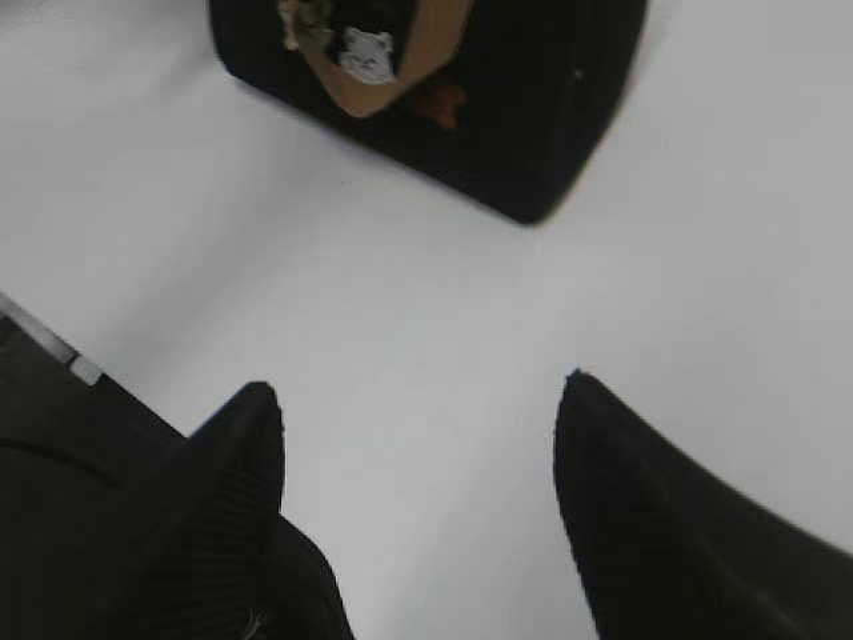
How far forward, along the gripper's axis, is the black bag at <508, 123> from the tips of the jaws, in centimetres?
26.1 cm

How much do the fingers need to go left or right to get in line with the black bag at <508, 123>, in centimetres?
Right by 5.1 cm

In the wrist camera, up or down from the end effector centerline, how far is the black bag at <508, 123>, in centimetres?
Up by 1.1 cm

